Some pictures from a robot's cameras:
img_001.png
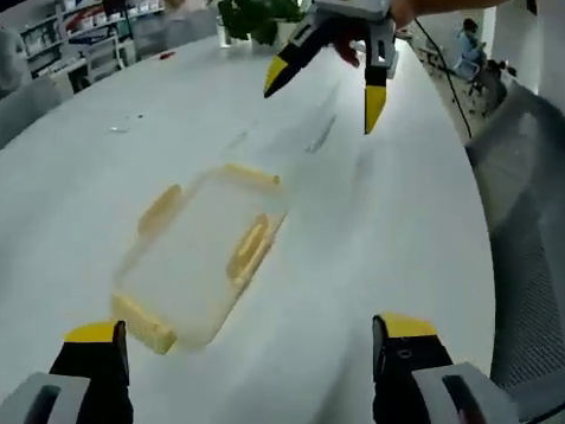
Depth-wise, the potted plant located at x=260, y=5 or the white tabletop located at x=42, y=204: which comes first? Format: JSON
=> {"value": "white tabletop"}
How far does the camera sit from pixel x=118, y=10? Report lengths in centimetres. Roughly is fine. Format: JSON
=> {"value_cm": 222}
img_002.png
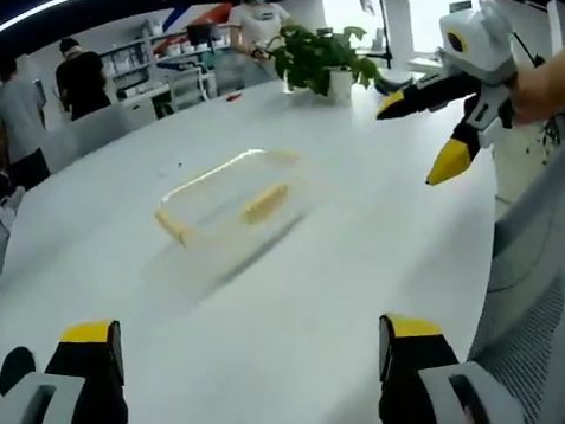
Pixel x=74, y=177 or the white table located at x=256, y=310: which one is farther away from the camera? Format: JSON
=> {"value": "pixel x=74, y=177"}
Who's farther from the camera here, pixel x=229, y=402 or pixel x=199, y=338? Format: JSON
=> {"value": "pixel x=199, y=338"}
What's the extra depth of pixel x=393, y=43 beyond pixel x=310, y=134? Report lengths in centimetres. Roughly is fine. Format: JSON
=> {"value_cm": 354}
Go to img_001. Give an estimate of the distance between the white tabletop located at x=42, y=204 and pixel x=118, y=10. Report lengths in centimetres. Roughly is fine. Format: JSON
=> {"value_cm": 415}
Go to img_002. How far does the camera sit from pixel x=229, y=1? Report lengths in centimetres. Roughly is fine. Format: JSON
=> {"value_cm": 423}
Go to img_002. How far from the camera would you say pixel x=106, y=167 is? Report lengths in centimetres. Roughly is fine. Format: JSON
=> {"value_cm": 63}
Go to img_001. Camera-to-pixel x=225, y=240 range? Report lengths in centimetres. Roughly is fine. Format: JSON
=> {"value_cm": 23}
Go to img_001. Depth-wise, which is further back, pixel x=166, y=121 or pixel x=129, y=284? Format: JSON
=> {"value": "pixel x=166, y=121"}
